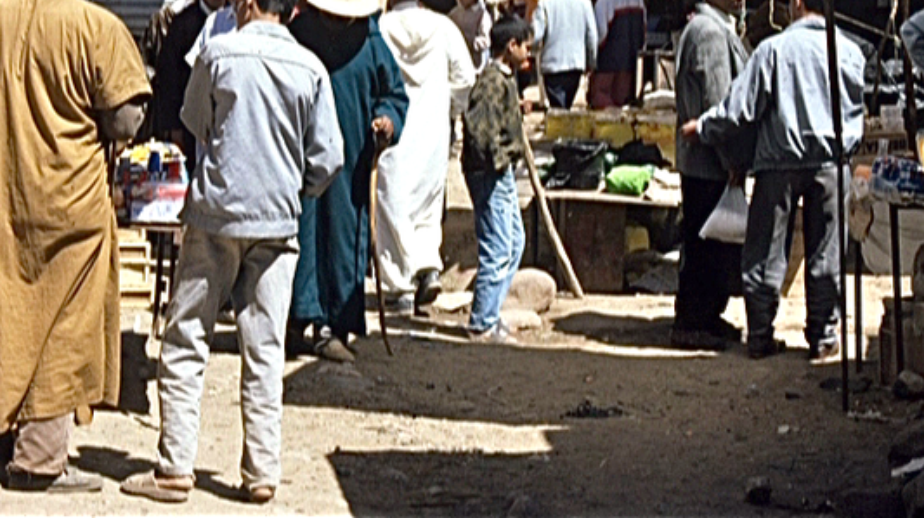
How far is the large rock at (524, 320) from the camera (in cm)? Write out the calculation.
Edge pixels: (501, 321), (541, 317)
Physical size ~ 23.0 cm
Apparent size = sqrt((541 - 501)**2 + (321 - 317)**2) = 40 px
Focal length ~ 1770 px
Depth = focal length * physical size / apparent size = 1770 * 23.0 / 40 = 1017.8 cm
